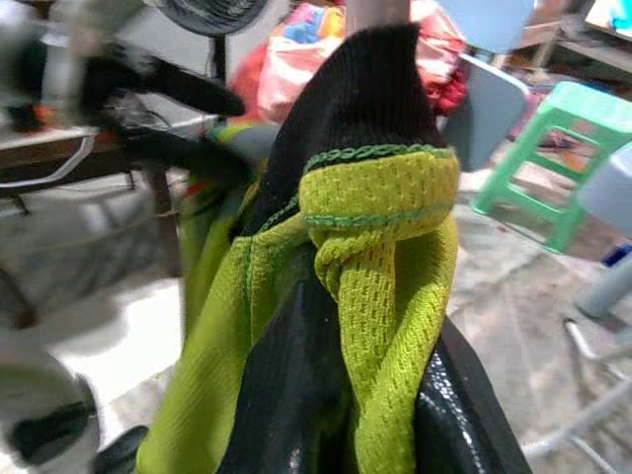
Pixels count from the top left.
What's the depth of pixel (327, 275) in this frame in mm?
Roughly 64 mm.
how far is pixel (164, 71) from pixel (33, 304) in real life
[mm]
It's about 955 mm.
depth from camera for pixel (200, 101)
[mm]
Close to 295 mm.
Can you tell if pixel (164, 71) is closer to the camera than pixel (33, 304)?
Yes.
Report the depth value at pixel (371, 114). [mm]
Estimated at 64 mm.
depth of pixel (260, 294)
[mm]
Roughly 103 mm from the viewpoint.
Range to pixel (165, 150) in mm?
Looks like 242 mm.
Using depth, how far is pixel (165, 150) from pixel (327, 275) in mm?
They're about 211 mm apart.
